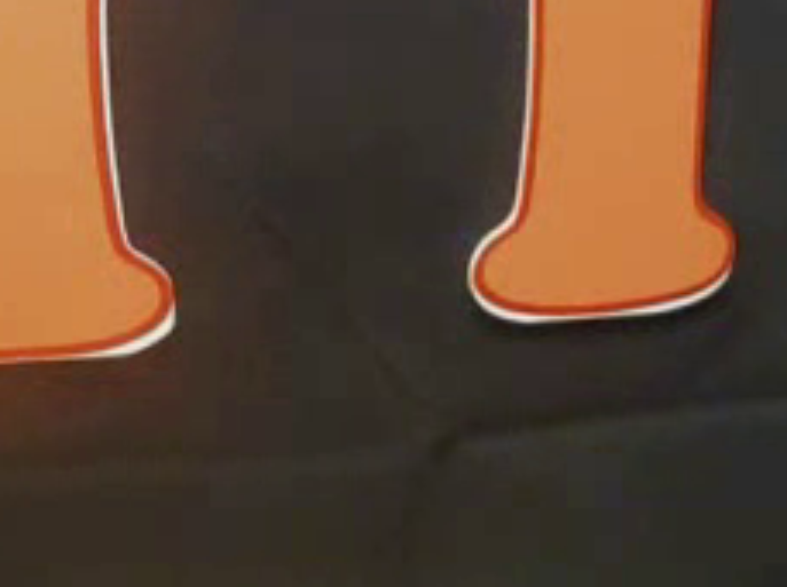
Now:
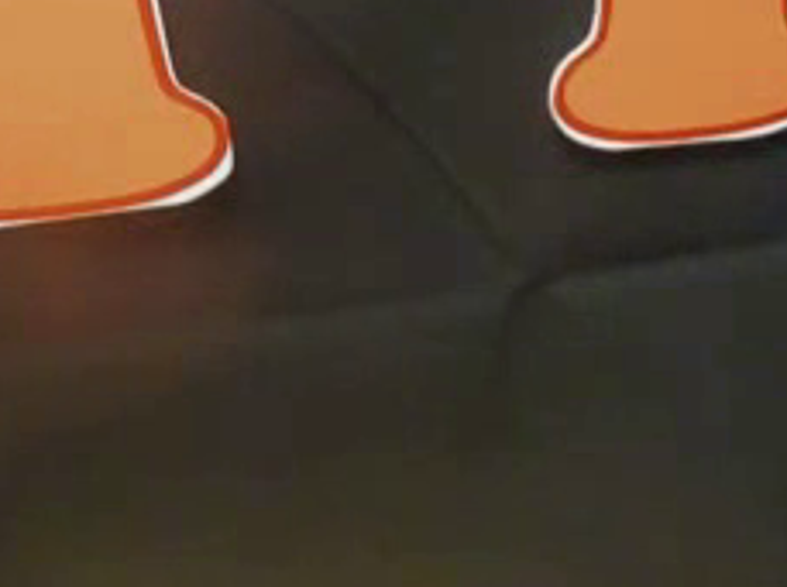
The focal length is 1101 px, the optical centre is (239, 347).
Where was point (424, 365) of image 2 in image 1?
[339, 507]
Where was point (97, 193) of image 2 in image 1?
[49, 341]
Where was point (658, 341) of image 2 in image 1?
[559, 492]
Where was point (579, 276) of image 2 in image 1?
[487, 431]
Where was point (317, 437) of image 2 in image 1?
[236, 568]
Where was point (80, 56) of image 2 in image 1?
[42, 216]
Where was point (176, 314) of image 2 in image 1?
[114, 450]
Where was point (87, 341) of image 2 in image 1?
[30, 470]
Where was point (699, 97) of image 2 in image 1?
[609, 276]
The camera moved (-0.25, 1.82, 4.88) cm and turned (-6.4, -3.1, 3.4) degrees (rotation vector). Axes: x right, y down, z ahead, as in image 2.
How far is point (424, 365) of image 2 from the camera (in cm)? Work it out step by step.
Match in image 1: (339, 507)
Lens distortion: too large to triangulate
Estimated depth ≈ 55.2 cm
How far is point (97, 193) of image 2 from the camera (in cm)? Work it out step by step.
Match in image 1: (49, 341)
Lens distortion: too large to triangulate
Estimated depth ≈ 49.7 cm
